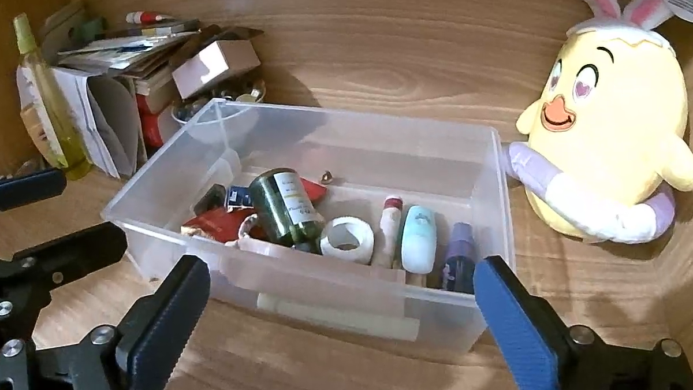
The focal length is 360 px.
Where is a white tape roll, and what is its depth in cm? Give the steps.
Location: (347, 237)
Edges: (321, 232), (373, 243)
Apparent span = √((373 − 321)² + (243 − 232)²) = 53 px
True span ≈ 3.8 cm
Depth = focal length × true span ÷ apparent span = 360 × 3.8 ÷ 53 = 25.8 cm
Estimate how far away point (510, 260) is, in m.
0.166
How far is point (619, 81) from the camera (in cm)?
18.1
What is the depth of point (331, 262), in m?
0.226
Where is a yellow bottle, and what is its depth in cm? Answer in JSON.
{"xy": [64, 143], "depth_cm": 34.4}
